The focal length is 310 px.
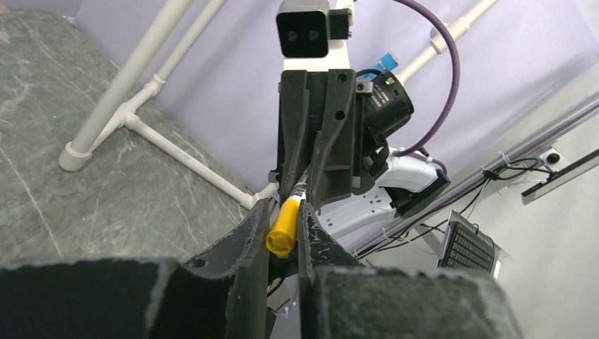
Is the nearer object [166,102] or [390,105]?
[390,105]

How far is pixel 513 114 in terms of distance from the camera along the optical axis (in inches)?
30.42

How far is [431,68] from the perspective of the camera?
28.90 inches

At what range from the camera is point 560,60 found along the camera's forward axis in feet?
2.34

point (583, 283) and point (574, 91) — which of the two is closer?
point (574, 91)

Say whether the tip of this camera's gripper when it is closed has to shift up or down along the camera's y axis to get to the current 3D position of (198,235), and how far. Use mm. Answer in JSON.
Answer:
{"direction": "down", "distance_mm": 113}

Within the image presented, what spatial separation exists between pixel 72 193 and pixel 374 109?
1.584ft

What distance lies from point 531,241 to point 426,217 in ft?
1.83

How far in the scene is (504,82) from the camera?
0.74m

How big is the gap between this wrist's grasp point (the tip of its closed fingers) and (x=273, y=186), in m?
0.61

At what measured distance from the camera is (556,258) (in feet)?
3.58

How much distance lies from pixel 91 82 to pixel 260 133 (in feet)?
1.33

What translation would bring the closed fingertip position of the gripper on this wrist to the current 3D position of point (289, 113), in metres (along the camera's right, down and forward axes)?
(-0.001, -0.061, 0.081)

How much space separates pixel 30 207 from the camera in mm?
428

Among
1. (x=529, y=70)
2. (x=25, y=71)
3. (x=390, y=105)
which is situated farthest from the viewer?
(x=529, y=70)

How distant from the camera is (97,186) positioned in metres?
0.52

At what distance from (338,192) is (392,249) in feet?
3.22

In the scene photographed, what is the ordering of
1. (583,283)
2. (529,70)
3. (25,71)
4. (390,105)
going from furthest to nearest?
(583,283) → (529,70) → (25,71) → (390,105)

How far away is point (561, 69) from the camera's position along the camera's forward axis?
2.360ft

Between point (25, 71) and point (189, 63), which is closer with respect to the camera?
point (25, 71)

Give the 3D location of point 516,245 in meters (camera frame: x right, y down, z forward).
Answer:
(0.782, 0.266, 1.085)

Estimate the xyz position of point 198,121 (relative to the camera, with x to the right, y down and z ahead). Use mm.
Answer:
(-279, -141, 852)

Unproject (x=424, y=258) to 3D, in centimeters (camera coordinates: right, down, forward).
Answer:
(46.8, 32.4, 112.6)

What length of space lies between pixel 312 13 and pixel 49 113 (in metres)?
0.56

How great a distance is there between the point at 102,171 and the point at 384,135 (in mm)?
500

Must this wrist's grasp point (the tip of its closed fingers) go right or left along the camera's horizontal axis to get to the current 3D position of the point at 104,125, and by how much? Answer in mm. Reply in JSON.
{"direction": "left", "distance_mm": 291}

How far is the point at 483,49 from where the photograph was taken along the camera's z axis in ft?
2.37
